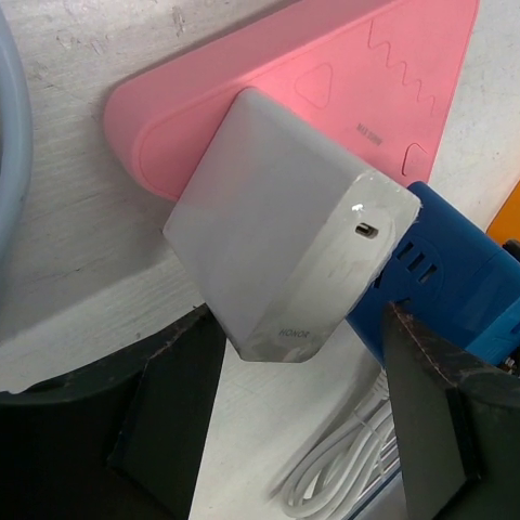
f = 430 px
Query: need width of the white charger
[centimeters] Roughly is fine.
Result: 6 cm.
Query: Tell me how far into the scene the blue plug adapter sits, measured from the camera. [centimeters] Roughly is fine.
Result: 14 cm.
Query: The pink power strip is how far from the camera (centimeters)? Roughly is fine.
Result: 14 cm.
